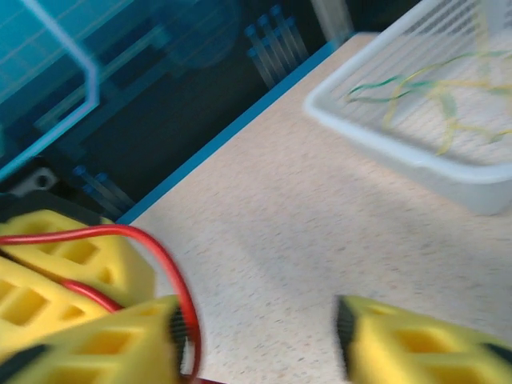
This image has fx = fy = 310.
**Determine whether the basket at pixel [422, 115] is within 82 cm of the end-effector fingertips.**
Yes

